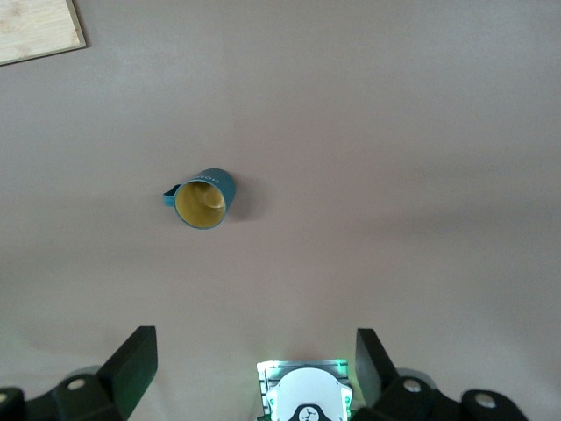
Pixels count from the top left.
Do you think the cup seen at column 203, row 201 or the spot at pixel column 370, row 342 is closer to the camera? The closer one is the spot at pixel column 370, row 342.
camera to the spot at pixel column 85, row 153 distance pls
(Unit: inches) I'd estimate 23.8 in.
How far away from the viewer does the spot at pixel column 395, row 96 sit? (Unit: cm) Estimated at 54.6 cm.
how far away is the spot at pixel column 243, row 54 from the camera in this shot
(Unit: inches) I'd say 21.2 in.
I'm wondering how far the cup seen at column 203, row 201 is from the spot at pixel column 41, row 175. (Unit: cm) Roughly 30.6 cm in a straight line.
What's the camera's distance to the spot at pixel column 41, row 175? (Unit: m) Roughly 0.622 m.
